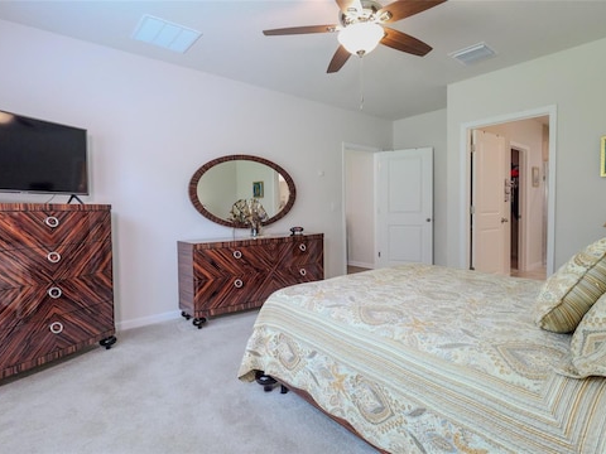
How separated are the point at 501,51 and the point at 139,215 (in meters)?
3.70

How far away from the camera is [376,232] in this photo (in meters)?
5.44

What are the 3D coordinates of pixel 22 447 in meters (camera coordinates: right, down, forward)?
(-1.29, 1.01, 1.57)

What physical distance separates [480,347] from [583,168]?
118 inches

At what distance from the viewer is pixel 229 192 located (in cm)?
382

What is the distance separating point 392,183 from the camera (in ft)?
17.3

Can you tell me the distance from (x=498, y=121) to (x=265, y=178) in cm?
265

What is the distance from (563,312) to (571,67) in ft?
10.1

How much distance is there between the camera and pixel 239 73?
3571 mm

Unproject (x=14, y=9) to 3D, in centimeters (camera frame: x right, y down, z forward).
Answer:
(-204, -154, 242)

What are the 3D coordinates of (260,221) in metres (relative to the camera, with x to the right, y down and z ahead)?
(-0.50, -0.07, 4.02)

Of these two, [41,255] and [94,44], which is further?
[94,44]

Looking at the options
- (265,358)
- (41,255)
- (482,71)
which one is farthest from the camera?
(482,71)

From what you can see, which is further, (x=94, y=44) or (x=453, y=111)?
(x=453, y=111)

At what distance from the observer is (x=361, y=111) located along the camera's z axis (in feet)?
16.5

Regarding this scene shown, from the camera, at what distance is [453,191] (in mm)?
4094

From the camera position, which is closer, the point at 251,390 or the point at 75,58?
the point at 251,390

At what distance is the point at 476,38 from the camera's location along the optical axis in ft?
9.48

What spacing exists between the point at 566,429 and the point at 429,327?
1.63ft

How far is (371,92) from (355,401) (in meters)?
3.72

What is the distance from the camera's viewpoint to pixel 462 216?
4.01 metres

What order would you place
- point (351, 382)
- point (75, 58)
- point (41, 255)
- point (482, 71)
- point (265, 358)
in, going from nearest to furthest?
point (351, 382), point (265, 358), point (41, 255), point (75, 58), point (482, 71)

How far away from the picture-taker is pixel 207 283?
3.18m
